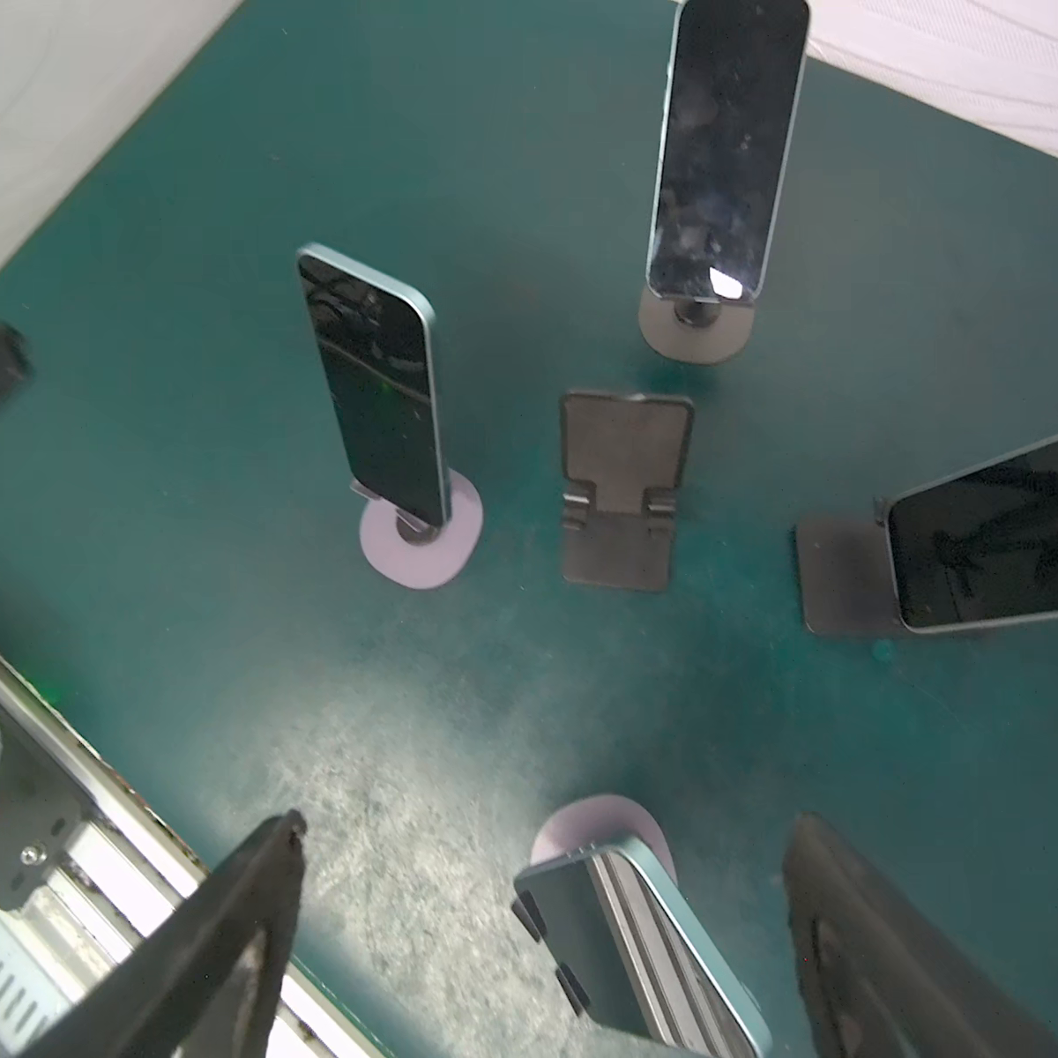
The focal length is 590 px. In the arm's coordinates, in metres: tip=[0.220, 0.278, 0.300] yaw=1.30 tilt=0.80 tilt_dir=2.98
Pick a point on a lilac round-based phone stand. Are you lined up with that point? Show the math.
Lilac round-based phone stand: pixel (427, 563)
Going straight down, the gripper lands at: (587, 755)
Offset right in the picture ≈ -0.106 m
Offset up in the picture ≈ 0.115 m
Picture right, in the arm's axes = (cos(yaw), sin(yaw)) = (cos(1.30), sin(1.30)) = (0.267, 0.964)
Picture up, in the arm's axes = (-sin(yaw), cos(yaw)) = (-0.964, 0.267)
Move = offset right × picture right + offset up × picture up = -0.106 × (0.267, 0.964) + 0.115 × (-0.964, 0.267) = (-0.139, -0.071) m
Goal = tip + move = (0.220, 0.278) + (-0.139, -0.071) = (0.081, 0.207) m
Distance to move = √((-0.139)² + (-0.071)²) = 0.156 m
Lined up (within 0.02 m)? 0.156 ≥ 0.02, so no
